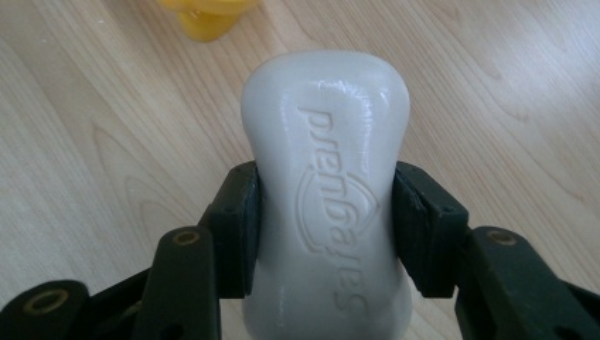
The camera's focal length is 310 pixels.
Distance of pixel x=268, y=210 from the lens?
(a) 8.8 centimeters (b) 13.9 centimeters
(a)

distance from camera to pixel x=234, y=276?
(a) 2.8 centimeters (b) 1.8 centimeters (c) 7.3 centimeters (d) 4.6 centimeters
(c)

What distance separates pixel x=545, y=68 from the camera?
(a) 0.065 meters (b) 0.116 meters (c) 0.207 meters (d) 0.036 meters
(c)

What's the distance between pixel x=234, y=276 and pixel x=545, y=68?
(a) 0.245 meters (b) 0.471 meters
(a)

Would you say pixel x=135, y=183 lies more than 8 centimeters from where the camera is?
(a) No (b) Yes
(b)

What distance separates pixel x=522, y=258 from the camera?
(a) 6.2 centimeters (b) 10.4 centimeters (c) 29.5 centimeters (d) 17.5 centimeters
(a)

